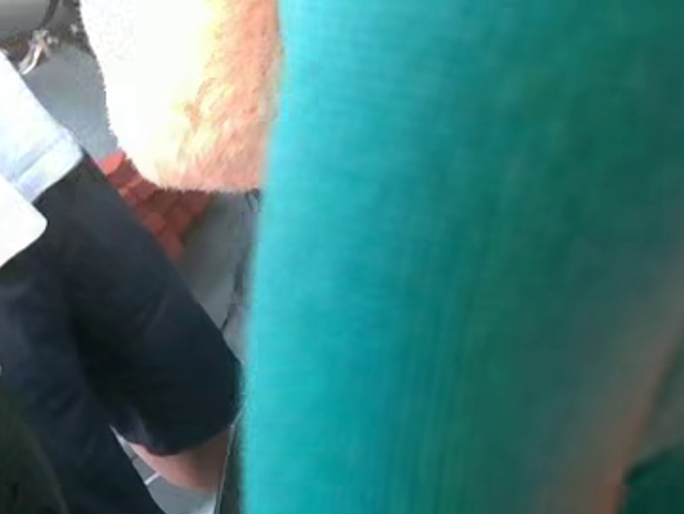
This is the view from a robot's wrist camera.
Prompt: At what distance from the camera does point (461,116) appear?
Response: approx. 0.05 m

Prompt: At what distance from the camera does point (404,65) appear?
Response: approx. 0.05 m

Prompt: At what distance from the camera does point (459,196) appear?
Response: approx. 0.05 m

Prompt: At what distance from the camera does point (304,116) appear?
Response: approx. 0.05 m

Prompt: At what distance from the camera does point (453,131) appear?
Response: approx. 0.05 m

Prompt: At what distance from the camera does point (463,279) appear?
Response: approx. 0.05 m

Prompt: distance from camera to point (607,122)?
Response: approx. 0.05 m

